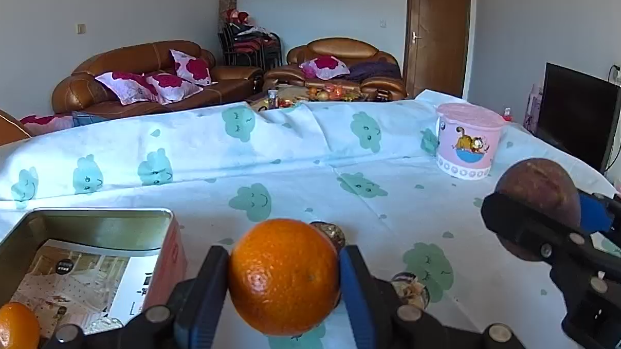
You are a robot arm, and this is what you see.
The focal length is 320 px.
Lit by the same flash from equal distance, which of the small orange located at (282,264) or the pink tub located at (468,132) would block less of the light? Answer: the small orange
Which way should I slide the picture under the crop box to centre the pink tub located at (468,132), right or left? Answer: left
